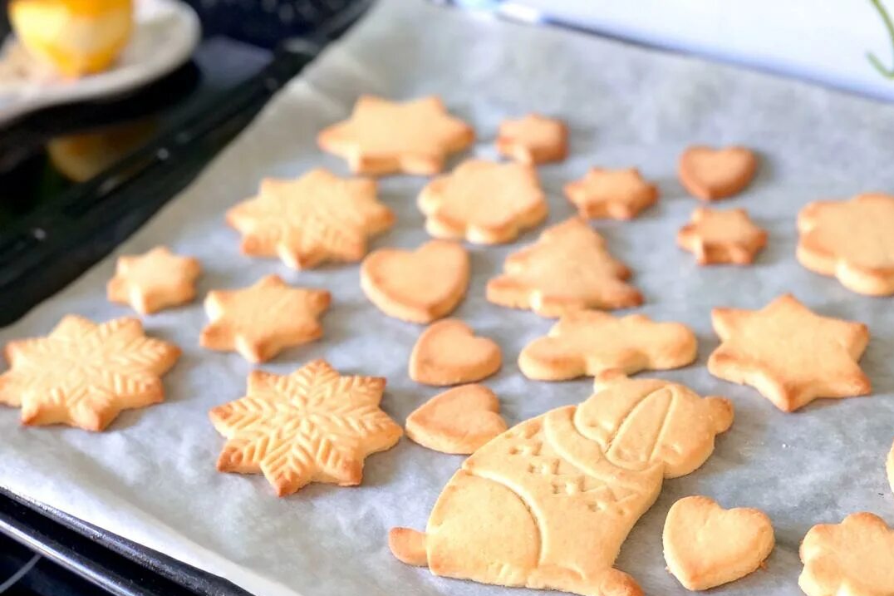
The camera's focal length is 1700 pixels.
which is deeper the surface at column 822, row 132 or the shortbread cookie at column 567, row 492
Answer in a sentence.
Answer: That would be the surface at column 822, row 132.
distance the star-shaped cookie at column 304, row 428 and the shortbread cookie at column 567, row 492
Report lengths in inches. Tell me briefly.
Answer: Somewhere around 4.4 in.
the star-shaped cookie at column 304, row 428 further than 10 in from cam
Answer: Yes.
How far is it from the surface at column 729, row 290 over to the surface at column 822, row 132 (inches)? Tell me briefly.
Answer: Approximately 4.5 in.
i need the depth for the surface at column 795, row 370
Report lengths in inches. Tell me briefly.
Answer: Approximately 26.7 in.
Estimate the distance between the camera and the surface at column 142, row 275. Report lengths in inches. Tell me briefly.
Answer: Depth: 29.5 in.
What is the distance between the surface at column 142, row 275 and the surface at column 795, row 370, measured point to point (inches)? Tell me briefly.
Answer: Roughly 11.4 in.
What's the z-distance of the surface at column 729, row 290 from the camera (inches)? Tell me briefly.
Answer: Around 28.9 in.
